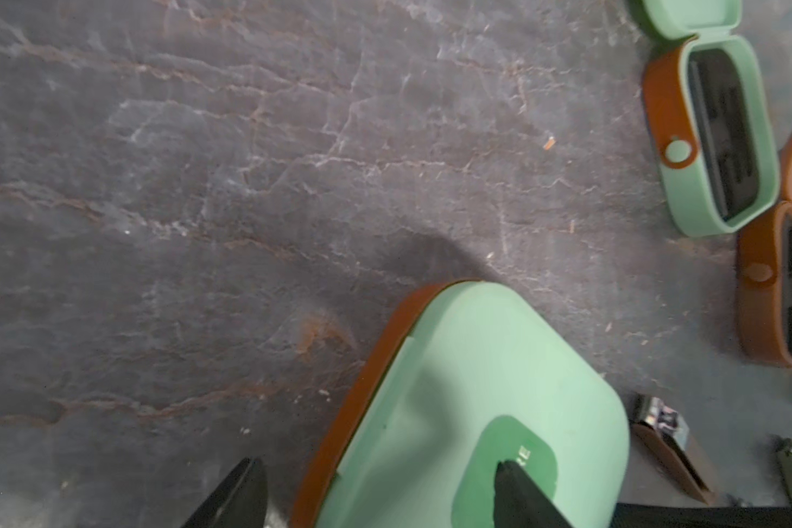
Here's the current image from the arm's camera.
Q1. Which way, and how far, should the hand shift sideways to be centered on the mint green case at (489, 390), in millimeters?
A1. right by 35

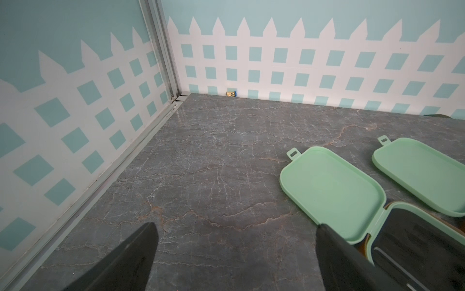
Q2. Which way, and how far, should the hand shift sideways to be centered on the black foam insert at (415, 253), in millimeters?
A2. right by 190

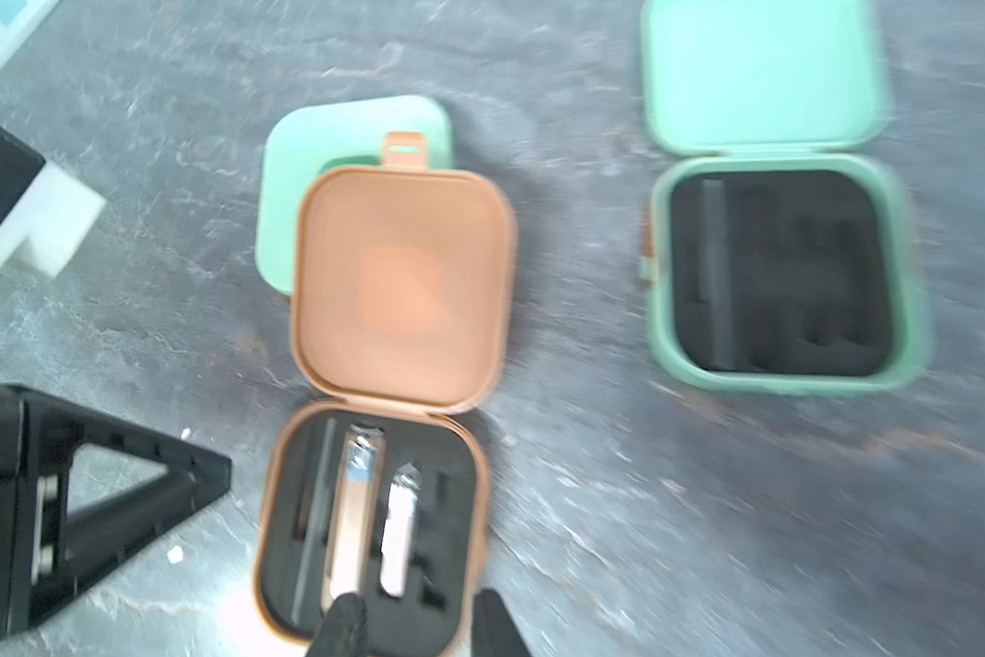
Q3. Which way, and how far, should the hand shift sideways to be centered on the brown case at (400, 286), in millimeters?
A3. left by 12

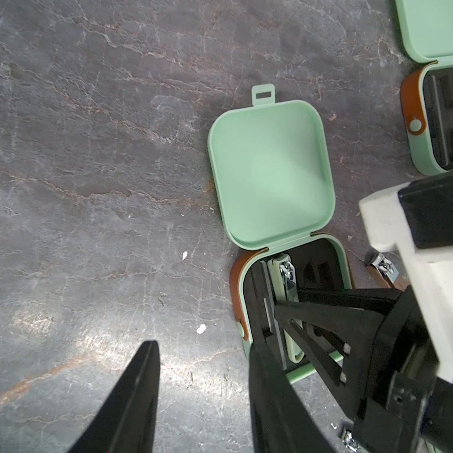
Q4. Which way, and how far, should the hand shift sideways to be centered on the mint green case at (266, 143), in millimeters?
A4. right by 56

